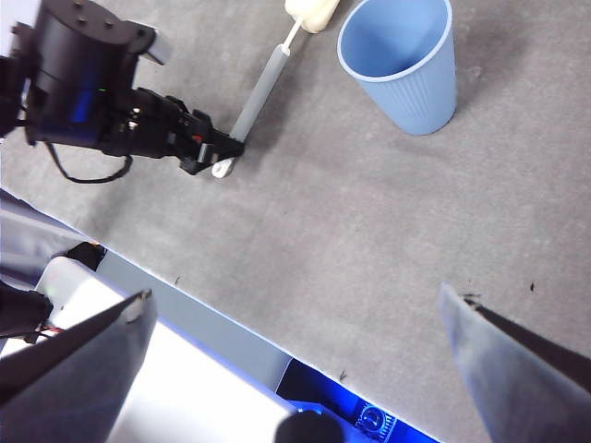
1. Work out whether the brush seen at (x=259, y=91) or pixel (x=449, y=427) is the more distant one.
The brush seen at (x=259, y=91) sits farther back.
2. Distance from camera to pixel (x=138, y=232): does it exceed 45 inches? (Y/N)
N
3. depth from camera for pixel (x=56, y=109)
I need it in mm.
Estimated at 318 millimetres.
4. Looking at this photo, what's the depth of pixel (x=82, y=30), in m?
That's 0.292 metres.
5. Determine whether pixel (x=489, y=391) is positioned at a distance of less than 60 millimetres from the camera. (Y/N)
N
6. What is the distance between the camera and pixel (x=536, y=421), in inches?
Around 3.6 inches.
